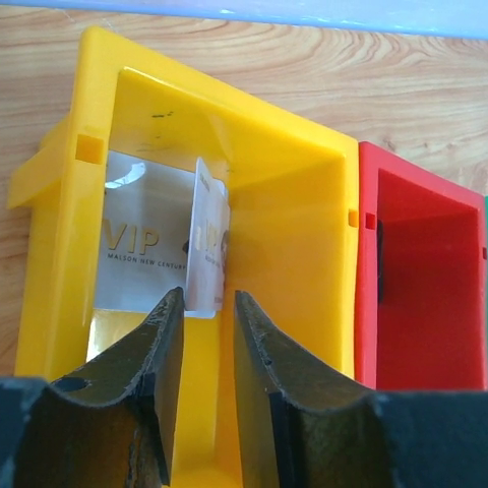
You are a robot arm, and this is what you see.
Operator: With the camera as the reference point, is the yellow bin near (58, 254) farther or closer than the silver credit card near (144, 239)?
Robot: Closer
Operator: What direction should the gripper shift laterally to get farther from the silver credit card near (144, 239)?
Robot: Right
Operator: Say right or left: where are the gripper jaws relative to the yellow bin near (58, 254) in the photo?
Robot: Right
